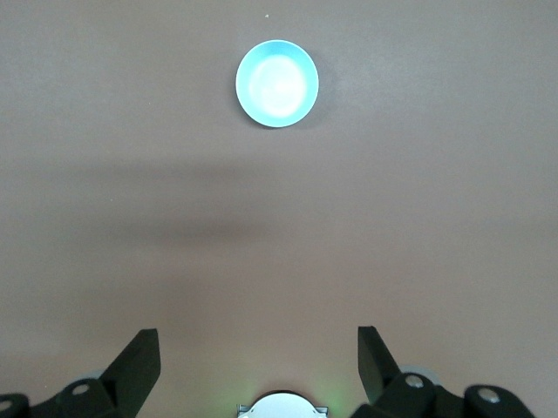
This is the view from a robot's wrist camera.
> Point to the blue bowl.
[277, 85]
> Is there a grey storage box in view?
no
